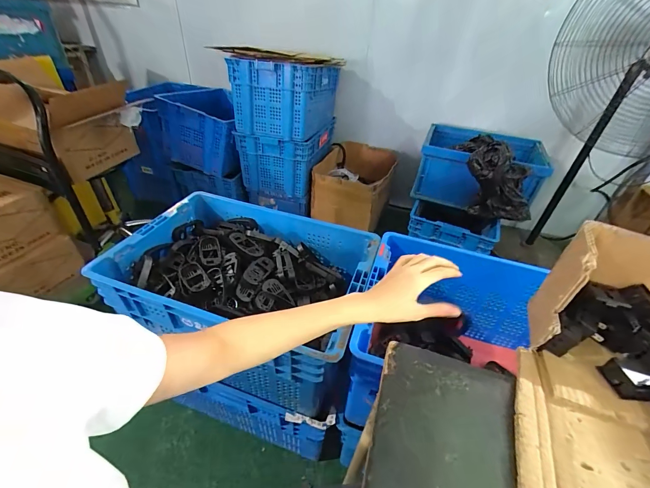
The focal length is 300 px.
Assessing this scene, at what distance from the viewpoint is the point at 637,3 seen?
3.356ft

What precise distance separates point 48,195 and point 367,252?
1.176 metres

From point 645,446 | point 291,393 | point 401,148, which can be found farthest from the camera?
point 401,148

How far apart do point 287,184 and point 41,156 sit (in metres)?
0.937

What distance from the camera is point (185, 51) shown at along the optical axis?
1693mm

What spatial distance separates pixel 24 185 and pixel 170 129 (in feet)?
2.136

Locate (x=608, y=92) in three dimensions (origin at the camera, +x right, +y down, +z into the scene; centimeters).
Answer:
(113.4, -60.6, 120.9)

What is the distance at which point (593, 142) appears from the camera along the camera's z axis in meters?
1.303

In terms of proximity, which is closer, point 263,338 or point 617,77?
point 263,338

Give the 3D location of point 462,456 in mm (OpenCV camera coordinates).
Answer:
(131, 202, 287)

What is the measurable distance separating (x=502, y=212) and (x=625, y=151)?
61.8 centimetres

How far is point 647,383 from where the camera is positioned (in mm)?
320

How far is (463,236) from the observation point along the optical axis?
1.361 meters

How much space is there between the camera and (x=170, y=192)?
1726 millimetres

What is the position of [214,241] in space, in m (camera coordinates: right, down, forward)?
(-0.301, -0.006, 0.823)

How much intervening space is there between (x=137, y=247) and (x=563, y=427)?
0.838 meters

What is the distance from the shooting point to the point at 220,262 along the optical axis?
77.4cm

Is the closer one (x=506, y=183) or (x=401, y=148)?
(x=506, y=183)

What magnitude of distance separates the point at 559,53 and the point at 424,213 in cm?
81.1

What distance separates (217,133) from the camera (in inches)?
57.09

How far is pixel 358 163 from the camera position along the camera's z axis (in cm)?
178.2

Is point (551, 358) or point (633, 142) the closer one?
point (551, 358)

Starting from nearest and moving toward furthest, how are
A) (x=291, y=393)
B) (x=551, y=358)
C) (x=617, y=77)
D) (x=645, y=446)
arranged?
(x=645, y=446)
(x=551, y=358)
(x=291, y=393)
(x=617, y=77)
